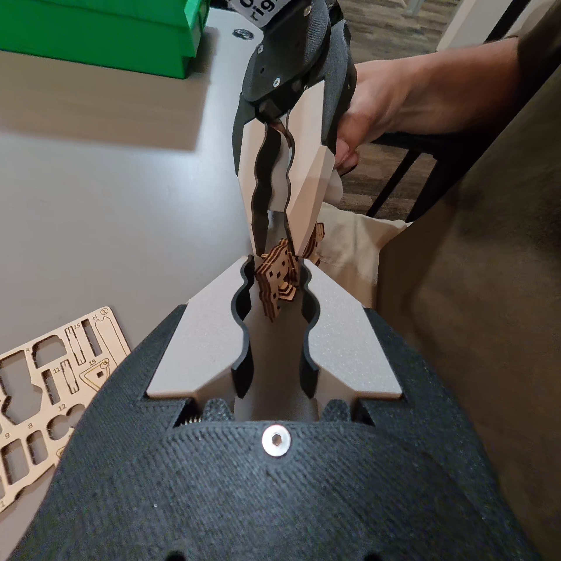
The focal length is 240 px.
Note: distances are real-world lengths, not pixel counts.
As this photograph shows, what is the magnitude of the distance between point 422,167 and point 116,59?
1.669 metres

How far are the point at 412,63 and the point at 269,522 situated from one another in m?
0.293

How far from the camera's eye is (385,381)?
66 mm

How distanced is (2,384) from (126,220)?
133mm

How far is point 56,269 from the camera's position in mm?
175

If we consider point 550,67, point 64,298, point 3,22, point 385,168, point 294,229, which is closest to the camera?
point 294,229

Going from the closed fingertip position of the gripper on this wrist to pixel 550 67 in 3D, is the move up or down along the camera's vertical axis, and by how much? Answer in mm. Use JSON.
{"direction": "up", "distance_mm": 174}

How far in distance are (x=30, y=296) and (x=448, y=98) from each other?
1.285 ft

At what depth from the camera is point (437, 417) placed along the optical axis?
2.30 inches

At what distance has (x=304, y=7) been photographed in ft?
0.490

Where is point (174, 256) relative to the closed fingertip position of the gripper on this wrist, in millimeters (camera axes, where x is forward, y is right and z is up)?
(42, -87, 5)

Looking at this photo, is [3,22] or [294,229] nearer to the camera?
[294,229]

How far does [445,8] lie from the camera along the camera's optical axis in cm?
284.1

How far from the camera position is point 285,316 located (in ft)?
0.612

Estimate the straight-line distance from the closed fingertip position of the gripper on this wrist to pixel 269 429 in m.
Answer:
0.111

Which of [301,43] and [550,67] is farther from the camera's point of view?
[550,67]

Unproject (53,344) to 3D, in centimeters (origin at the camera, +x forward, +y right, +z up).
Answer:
(15.4, -14.9, -4.2)

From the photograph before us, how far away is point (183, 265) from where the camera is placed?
0.192 meters

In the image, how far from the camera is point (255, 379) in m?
0.163

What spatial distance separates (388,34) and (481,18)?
80.2 cm

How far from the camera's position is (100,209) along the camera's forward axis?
203 mm

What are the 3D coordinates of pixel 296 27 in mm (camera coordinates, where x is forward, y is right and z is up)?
(152, 10, 164)

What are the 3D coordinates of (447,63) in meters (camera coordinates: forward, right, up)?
(0.211, 0.150, 0.194)

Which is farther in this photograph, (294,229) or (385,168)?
(385,168)

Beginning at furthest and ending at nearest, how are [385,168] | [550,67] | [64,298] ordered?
[385,168], [550,67], [64,298]

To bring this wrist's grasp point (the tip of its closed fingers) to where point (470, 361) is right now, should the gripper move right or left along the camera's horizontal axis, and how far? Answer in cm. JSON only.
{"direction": "right", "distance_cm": 14.6}

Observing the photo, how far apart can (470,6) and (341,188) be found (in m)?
2.950
